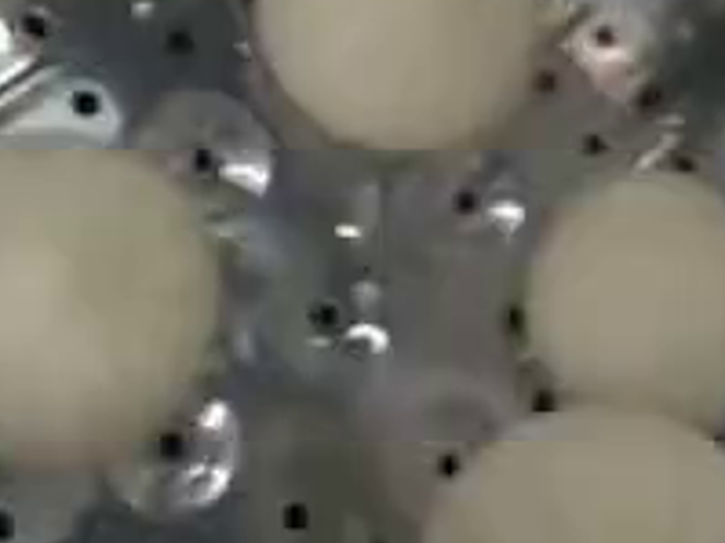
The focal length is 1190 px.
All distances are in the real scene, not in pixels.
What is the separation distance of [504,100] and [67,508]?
0.484 feet

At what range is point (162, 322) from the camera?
0.269 metres

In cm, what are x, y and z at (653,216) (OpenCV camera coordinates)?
(7.6, -1.4, 30.2)

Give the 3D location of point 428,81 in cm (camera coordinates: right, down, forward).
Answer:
(1.7, -4.6, 29.4)

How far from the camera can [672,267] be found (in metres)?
0.292

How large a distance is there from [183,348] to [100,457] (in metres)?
0.030

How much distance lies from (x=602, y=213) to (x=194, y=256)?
0.106m

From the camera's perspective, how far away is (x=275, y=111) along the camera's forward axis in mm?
326

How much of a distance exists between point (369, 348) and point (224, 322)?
0.126 ft

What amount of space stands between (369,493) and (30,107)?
0.129 metres

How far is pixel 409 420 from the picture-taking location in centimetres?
31.8

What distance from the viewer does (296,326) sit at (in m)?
0.317

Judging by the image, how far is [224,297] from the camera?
12.40 inches

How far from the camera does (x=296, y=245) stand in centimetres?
32.1

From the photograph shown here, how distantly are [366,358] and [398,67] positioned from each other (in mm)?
78

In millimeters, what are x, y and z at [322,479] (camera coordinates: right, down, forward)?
(-9, 54, 312)

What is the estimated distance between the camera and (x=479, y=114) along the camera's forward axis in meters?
0.304

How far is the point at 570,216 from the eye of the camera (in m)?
0.316
